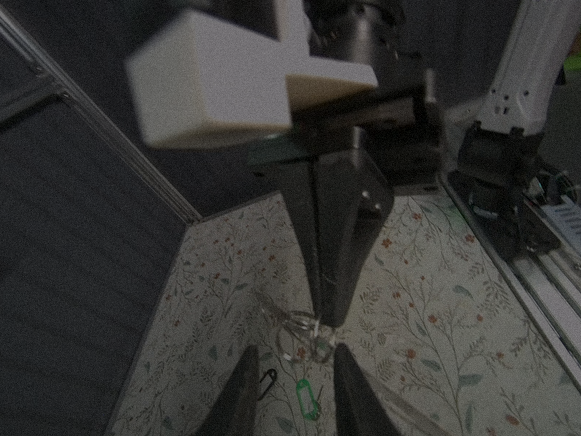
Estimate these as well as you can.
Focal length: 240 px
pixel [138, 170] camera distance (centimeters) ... 72
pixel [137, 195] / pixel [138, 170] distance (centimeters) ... 7
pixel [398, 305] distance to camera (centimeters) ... 38
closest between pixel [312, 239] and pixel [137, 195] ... pixel [312, 239]
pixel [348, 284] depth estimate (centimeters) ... 13
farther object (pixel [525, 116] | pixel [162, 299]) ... pixel [162, 299]
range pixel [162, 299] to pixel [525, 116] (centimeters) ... 76
